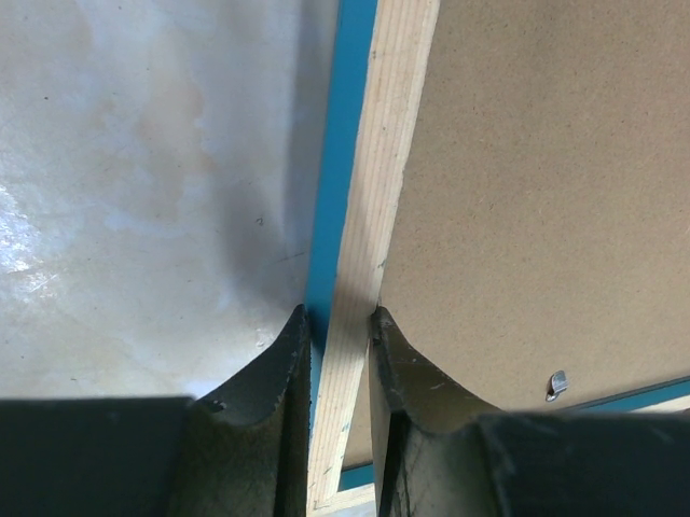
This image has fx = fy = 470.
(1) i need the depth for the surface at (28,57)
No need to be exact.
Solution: about 9 centimeters
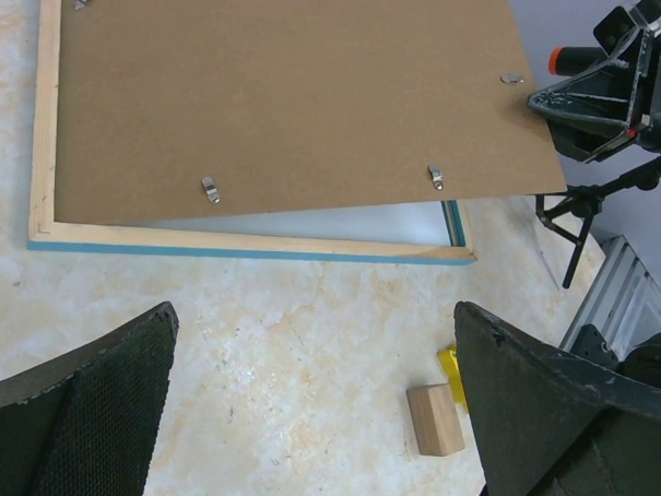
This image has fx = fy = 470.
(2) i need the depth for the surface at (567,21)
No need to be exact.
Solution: about 65 centimeters
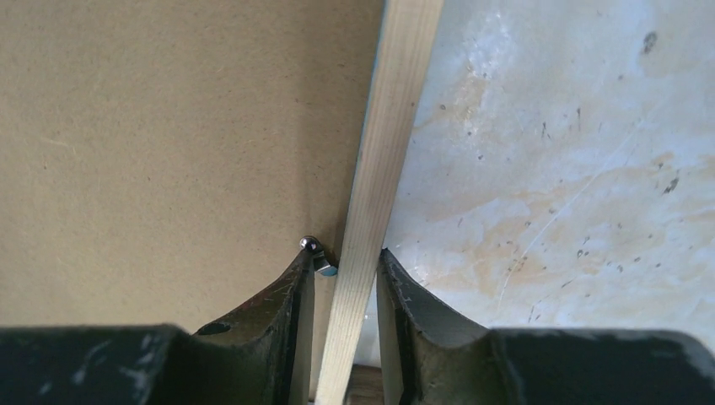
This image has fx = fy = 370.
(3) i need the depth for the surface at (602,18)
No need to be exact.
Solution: about 11 centimeters
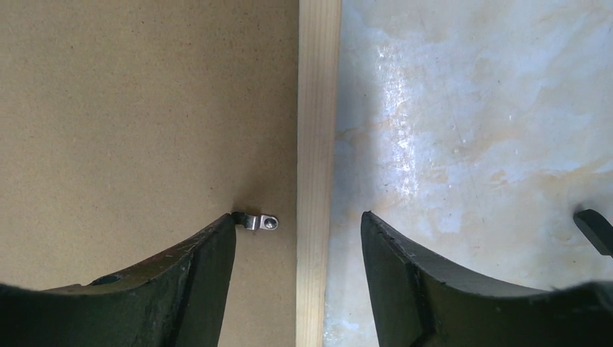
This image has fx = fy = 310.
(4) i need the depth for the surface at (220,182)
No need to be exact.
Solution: about 16 centimeters
